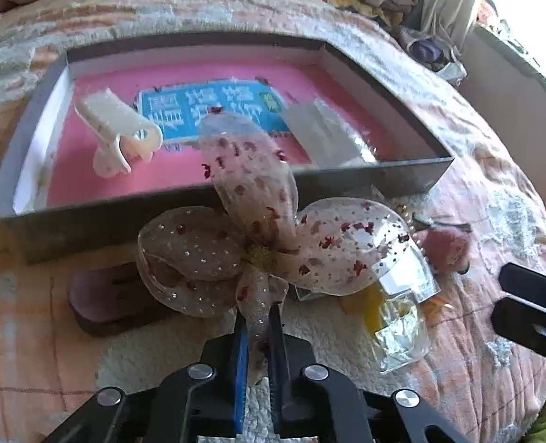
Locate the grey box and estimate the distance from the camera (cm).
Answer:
(90, 225), 11.7 cm

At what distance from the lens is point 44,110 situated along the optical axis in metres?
0.164

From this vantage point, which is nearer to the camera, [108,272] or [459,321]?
[108,272]

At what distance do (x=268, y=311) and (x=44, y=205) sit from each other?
15.0 centimetres

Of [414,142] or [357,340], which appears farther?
[414,142]

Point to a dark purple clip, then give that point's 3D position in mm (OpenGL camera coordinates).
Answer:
(114, 294), at (-68, -31, -110)

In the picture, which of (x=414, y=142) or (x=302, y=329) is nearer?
(x=302, y=329)

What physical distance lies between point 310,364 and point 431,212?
18.7 cm

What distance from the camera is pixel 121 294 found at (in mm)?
112

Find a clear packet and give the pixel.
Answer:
(323, 132)

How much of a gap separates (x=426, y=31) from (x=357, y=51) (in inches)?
55.47

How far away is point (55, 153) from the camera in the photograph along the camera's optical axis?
16.6cm

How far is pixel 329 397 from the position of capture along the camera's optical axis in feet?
0.205

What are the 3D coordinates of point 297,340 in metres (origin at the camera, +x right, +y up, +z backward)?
(0.009, -0.039, -0.090)

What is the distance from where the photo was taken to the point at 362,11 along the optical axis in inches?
51.22

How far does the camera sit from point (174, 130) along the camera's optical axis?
0.643 ft

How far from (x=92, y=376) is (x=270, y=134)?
19.4 centimetres

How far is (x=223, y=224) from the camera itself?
11.3 cm

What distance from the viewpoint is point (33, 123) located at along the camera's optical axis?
0.145 metres

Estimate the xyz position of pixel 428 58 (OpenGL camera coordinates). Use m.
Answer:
(0.786, 0.835, -1.158)

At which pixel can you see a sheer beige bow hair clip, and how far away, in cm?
[257, 237], 11.1 cm
